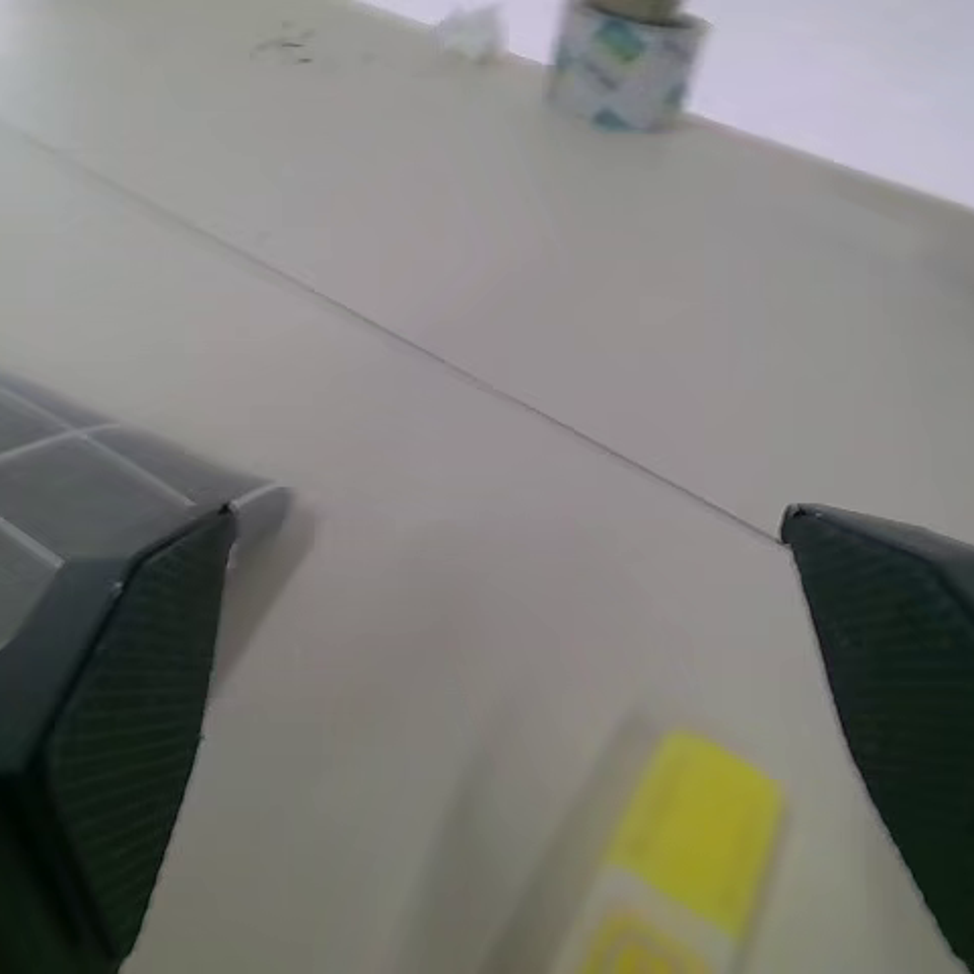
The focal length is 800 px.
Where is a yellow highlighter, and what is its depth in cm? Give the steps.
Location: (688, 855)
Edges: (606, 845), (757, 909)
Span in pixels = sqrt((757 - 606)^2 + (909 - 845)^2) = 164 px
True span ≈ 3.0 cm
Depth = focal length * true span / span in pixels = 800 * 3.0 / 164 = 14.6 cm
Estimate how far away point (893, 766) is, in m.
0.08
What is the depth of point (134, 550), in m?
0.08
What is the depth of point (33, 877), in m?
0.06
